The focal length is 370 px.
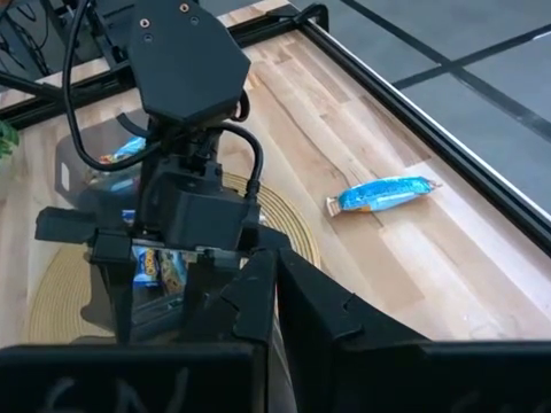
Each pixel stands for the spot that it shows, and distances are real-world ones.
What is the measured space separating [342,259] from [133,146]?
0.347 metres

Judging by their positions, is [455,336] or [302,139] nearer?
[455,336]

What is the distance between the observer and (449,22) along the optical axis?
7.704 ft

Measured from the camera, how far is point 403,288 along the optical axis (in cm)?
41.7

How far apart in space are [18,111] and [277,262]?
843 millimetres

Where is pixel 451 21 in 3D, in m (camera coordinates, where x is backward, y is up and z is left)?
(-2.356, 1.135, -1.073)

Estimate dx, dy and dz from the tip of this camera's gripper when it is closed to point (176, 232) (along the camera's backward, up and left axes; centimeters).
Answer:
(-10.6, 0.3, 6.0)

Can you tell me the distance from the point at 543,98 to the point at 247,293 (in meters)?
2.213

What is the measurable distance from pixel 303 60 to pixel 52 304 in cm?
59.4

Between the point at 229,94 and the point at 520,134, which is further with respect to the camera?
the point at 520,134

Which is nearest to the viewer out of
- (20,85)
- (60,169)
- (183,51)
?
(183,51)

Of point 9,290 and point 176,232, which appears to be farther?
point 9,290

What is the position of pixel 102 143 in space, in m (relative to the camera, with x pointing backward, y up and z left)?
(-0.557, 0.097, 0.268)

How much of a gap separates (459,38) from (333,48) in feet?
6.251

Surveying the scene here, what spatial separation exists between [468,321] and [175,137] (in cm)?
33.7

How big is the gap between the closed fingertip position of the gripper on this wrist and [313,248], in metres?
0.354

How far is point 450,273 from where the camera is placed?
421mm

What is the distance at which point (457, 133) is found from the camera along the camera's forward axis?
174.0 centimetres

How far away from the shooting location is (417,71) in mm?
2073

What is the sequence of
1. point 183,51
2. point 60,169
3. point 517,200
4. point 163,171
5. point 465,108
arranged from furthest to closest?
point 465,108
point 60,169
point 517,200
point 163,171
point 183,51

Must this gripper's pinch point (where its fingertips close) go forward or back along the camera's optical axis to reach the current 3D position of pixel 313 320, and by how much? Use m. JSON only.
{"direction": "back", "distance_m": 0.038}

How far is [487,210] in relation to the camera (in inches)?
18.33

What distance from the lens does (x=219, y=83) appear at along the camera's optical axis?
20.3 cm

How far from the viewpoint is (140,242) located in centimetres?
25.1

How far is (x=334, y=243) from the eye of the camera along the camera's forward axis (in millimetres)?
462

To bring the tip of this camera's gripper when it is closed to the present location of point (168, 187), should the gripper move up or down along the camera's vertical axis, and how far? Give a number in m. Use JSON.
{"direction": "up", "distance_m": 0.029}

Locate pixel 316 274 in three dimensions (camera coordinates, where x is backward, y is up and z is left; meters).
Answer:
(-0.087, -0.016, -0.009)
